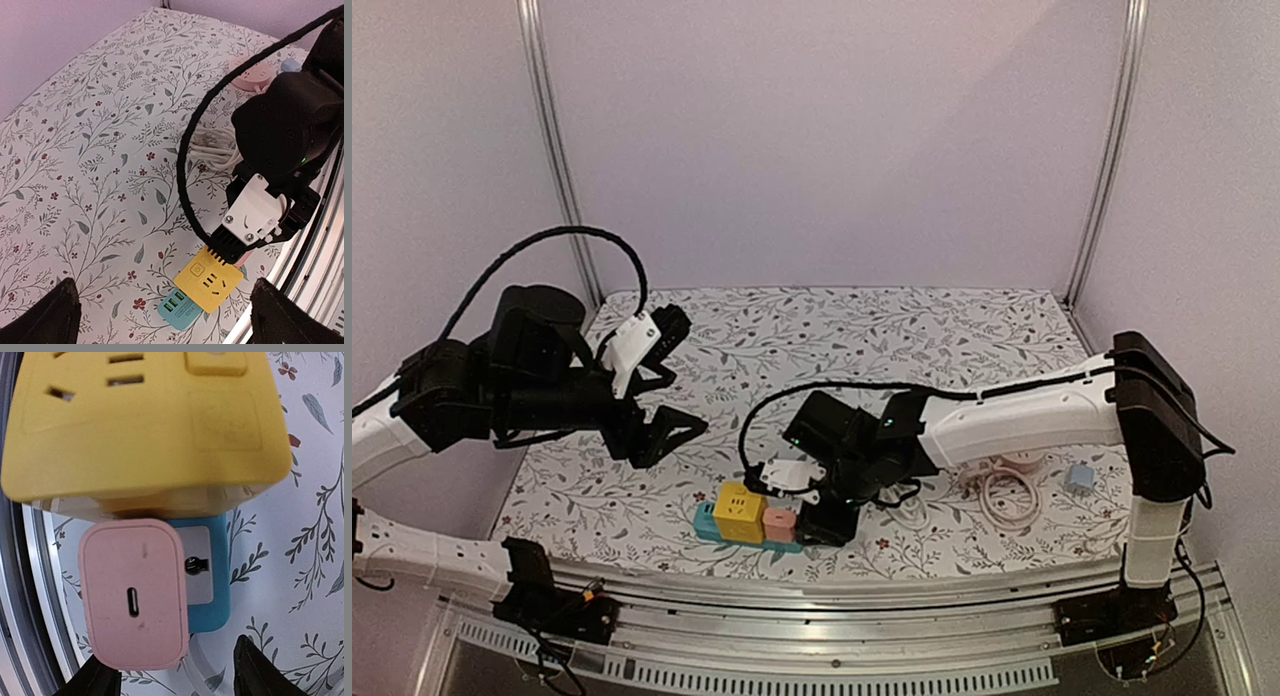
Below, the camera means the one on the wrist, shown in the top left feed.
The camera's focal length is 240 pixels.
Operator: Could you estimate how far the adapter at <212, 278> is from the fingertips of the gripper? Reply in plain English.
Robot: The adapter at <212, 278> sits 7.0 in from the gripper's fingertips.
